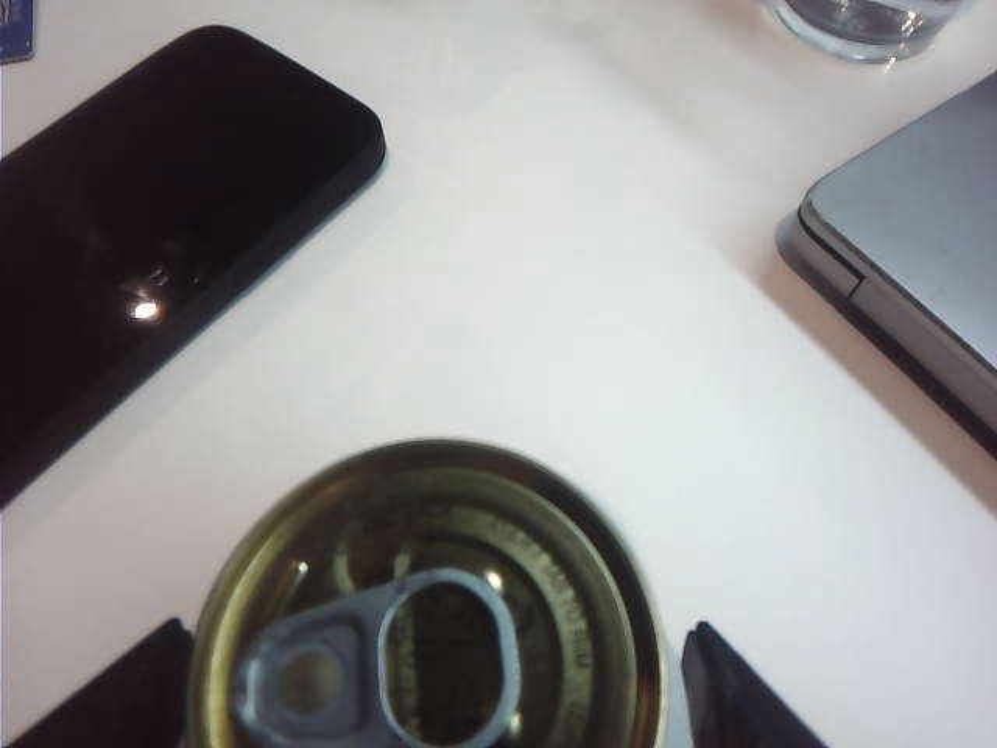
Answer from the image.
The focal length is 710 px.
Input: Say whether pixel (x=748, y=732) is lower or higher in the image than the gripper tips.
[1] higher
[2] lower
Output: [2] lower
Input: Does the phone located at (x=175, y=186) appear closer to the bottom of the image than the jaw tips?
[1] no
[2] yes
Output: [1] no
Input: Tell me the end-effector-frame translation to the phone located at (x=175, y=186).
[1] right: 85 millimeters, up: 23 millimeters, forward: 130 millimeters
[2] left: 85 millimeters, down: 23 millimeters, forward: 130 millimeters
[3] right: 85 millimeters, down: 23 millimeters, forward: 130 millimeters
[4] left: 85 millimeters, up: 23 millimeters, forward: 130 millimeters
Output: [4] left: 85 millimeters, up: 23 millimeters, forward: 130 millimeters
